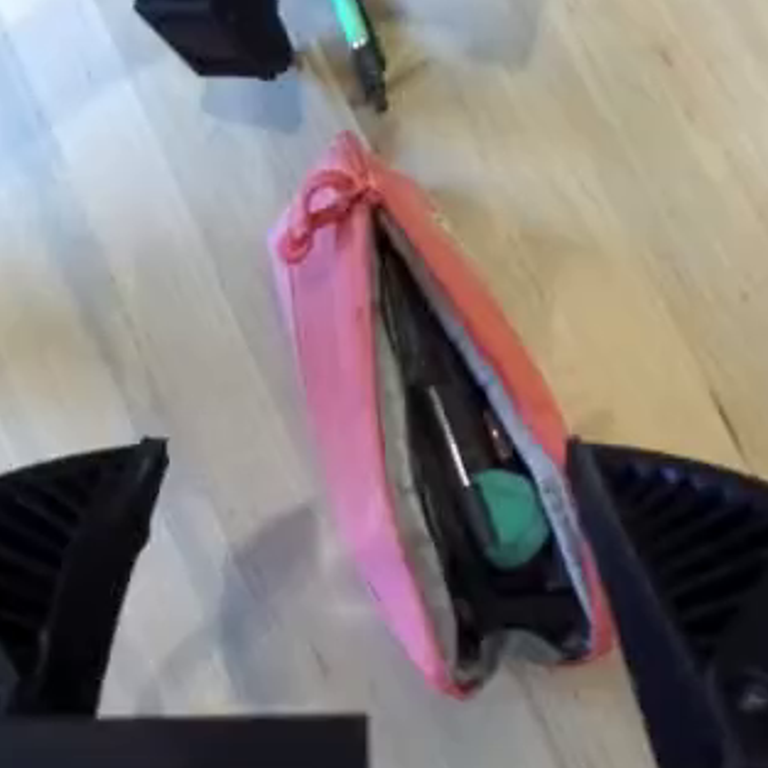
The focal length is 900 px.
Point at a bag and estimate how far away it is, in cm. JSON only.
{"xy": [435, 420], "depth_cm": 37.4}
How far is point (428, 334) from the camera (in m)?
0.368
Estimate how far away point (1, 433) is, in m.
0.422
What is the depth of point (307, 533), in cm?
40.7
